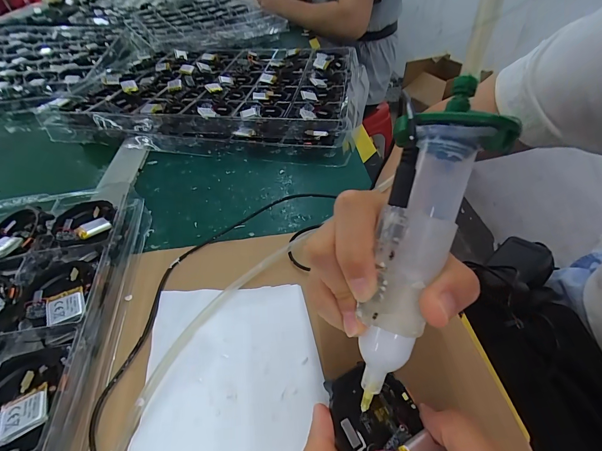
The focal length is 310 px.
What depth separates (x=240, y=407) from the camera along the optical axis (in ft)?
0.619

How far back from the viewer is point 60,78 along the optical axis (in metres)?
0.572

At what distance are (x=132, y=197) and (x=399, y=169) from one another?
0.275 meters

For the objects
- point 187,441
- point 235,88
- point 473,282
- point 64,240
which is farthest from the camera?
point 235,88

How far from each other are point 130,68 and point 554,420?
75.4 cm

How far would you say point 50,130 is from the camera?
448mm

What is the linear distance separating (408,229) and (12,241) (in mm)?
300

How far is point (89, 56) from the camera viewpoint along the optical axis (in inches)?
25.38

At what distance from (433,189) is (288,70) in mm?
438

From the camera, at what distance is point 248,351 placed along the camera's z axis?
8.45 inches

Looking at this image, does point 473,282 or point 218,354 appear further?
point 218,354

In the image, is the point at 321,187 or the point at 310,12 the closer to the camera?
the point at 321,187

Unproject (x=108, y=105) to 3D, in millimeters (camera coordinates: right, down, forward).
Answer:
(-269, -168, 434)

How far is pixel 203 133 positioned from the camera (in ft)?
1.327

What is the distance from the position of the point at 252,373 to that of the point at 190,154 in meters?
0.304

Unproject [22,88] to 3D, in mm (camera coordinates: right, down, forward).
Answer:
(-484, -238, 540)

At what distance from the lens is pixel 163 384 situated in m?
0.199

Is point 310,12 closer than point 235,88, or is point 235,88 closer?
point 235,88

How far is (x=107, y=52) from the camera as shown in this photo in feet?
2.262

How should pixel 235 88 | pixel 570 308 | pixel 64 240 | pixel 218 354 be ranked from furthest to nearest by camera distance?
1. pixel 235 88
2. pixel 570 308
3. pixel 64 240
4. pixel 218 354

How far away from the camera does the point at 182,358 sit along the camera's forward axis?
21.2 cm

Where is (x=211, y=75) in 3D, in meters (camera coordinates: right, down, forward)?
(-0.149, -0.248, 0.516)

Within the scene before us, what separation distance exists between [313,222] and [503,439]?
20.9 centimetres
